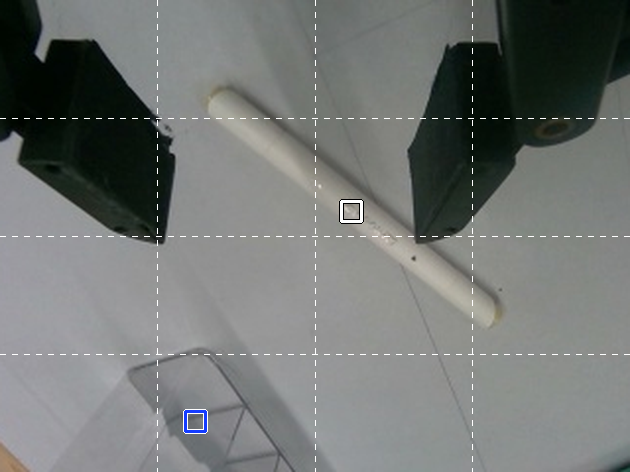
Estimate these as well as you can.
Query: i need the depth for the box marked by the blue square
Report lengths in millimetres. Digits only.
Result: 196
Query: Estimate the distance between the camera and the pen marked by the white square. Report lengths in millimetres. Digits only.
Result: 165
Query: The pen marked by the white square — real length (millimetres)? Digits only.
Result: 145
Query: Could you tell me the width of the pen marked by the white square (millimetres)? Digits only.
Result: 13
